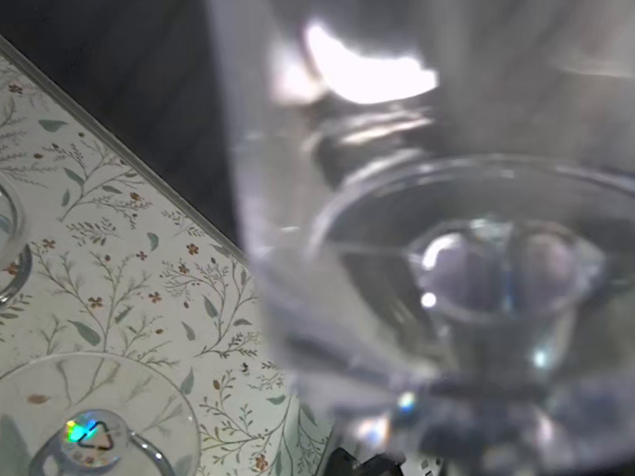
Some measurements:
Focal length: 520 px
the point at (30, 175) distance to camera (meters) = 0.704
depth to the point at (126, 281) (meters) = 0.694
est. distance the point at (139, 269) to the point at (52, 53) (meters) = 0.346
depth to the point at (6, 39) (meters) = 0.866
